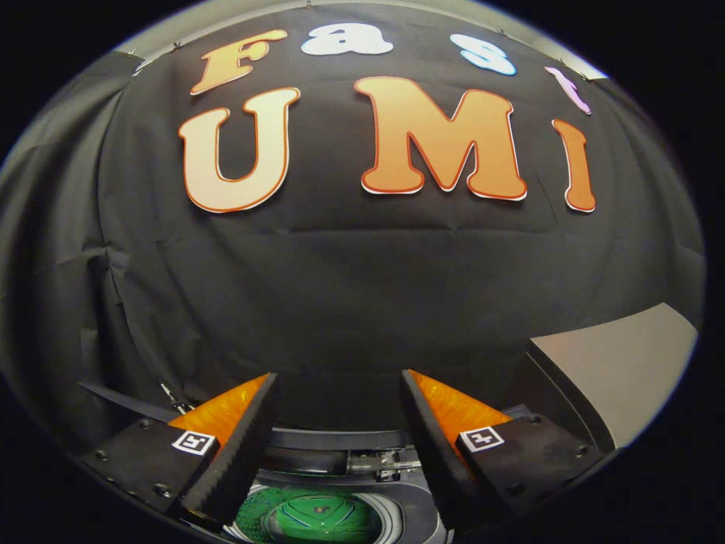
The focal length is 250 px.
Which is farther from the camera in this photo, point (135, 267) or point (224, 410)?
point (135, 267)

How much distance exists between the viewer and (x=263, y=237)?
0.49 m

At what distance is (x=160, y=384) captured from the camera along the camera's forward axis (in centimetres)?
53.4

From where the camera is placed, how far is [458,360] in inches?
22.32

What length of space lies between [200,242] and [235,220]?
12.2 centimetres

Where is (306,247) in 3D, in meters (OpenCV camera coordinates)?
(-0.111, -0.058, 0.495)

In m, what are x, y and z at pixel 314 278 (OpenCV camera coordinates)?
(-0.099, 0.015, 0.515)

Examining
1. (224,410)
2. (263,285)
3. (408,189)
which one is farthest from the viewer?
(263,285)

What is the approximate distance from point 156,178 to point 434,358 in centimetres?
89.4

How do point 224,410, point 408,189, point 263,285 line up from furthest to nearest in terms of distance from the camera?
point 263,285, point 408,189, point 224,410

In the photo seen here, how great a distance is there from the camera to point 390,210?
470 mm

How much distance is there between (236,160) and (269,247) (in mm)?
239

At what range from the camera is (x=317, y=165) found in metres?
0.45

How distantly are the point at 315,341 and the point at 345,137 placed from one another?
51.5cm

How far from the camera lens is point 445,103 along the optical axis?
0.40 meters

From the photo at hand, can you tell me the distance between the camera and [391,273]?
507 millimetres

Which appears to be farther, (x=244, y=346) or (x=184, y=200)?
(x=244, y=346)

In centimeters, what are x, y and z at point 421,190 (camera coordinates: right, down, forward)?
(11.6, -18.1, 45.6)

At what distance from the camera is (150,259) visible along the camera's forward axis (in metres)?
0.50

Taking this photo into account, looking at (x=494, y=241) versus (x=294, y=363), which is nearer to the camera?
(x=494, y=241)

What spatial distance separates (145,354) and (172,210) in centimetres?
49.2

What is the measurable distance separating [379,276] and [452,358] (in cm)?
30.7

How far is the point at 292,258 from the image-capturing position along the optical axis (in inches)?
19.83
